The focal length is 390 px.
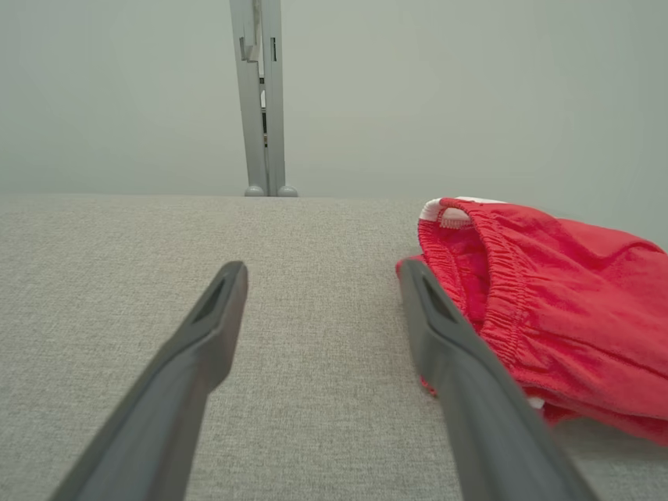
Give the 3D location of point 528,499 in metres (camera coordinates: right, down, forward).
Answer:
(0.027, 0.035, 0.056)

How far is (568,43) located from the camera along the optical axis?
59.4 centimetres

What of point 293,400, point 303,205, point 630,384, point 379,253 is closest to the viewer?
point 630,384

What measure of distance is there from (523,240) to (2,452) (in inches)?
11.57

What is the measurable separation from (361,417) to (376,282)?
0.112 meters

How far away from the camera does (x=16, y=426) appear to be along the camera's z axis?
0.615ft

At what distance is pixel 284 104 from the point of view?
64.4cm

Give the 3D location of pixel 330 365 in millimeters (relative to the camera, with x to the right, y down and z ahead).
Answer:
(-2, 68, 233)

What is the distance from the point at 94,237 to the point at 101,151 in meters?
0.442

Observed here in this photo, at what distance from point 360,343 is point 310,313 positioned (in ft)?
0.133

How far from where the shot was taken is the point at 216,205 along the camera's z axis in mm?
405

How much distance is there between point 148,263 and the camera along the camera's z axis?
0.302 metres

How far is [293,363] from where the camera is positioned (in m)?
0.232

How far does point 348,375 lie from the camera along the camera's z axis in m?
0.228

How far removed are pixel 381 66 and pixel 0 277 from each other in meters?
0.567

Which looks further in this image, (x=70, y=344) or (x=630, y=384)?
(x=70, y=344)

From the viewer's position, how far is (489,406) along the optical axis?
6.8 centimetres

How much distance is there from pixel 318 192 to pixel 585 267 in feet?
1.757

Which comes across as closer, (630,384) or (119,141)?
(630,384)

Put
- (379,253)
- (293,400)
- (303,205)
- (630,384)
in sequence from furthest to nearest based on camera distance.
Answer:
(303,205) > (379,253) > (293,400) > (630,384)

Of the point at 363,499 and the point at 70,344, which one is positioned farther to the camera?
the point at 70,344

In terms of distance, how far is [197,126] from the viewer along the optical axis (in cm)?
65.9

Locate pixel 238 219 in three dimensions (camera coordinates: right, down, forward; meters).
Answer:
(-0.095, -0.031, 0.377)
